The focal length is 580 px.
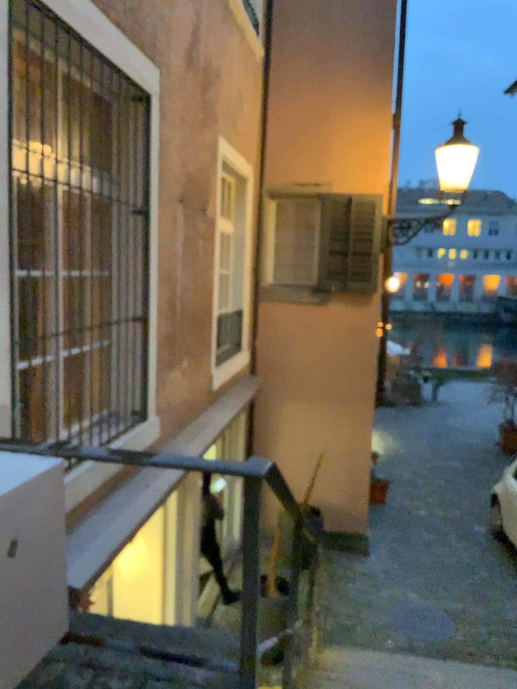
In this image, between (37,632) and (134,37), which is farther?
(134,37)

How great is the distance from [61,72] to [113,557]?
2281 mm

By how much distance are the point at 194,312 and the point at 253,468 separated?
3.85m

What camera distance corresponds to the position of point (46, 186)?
2.54 m

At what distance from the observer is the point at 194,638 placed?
6.63 feet

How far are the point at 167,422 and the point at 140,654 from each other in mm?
2544

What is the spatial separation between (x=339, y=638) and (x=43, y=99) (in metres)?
3.95

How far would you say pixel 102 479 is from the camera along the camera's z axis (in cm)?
336

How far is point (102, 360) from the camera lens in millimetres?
3271

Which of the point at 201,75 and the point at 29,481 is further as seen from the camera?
the point at 201,75

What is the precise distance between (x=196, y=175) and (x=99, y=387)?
2288 millimetres

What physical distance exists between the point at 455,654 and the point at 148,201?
3.72m

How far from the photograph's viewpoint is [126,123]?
11.3 feet

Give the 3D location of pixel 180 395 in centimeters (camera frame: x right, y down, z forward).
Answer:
(-63, 48, 473)

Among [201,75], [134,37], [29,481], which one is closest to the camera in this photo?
[29,481]

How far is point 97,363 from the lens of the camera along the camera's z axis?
322cm

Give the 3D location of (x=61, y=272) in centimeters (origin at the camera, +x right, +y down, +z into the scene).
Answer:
(-96, -32, 287)

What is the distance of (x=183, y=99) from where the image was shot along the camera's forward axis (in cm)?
435

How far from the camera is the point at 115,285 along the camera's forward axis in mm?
3410

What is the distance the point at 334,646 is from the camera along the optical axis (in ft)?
13.6

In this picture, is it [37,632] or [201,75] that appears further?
[201,75]

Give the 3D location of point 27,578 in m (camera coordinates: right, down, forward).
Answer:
(-0.45, 0.47, 1.12)

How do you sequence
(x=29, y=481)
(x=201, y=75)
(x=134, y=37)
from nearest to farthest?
(x=29, y=481) < (x=134, y=37) < (x=201, y=75)
